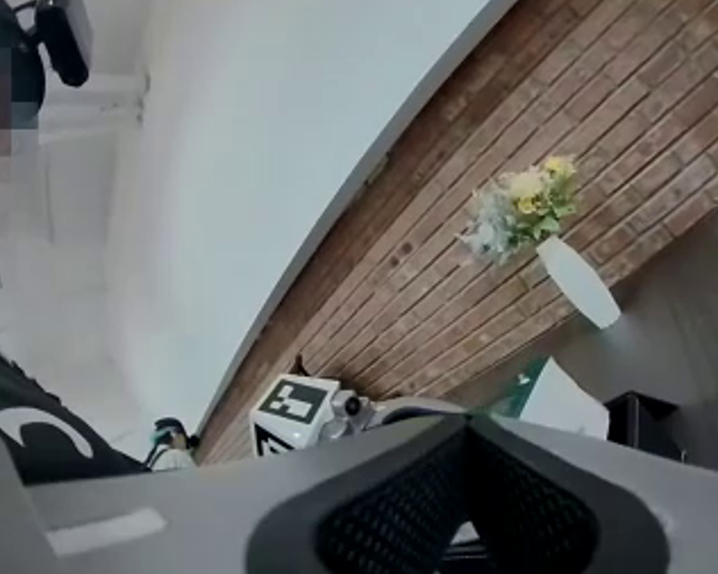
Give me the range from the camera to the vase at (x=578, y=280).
~0.540 meters
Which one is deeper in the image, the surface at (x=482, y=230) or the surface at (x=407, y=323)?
the surface at (x=407, y=323)
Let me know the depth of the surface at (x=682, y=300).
~0.361 meters
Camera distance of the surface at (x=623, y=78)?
~0.492 meters
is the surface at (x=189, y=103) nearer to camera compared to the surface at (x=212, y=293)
yes
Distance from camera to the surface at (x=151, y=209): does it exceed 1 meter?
yes
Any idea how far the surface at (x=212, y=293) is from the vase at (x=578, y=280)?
~1.517 meters
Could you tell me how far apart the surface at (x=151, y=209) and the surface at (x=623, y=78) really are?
~2.186 meters
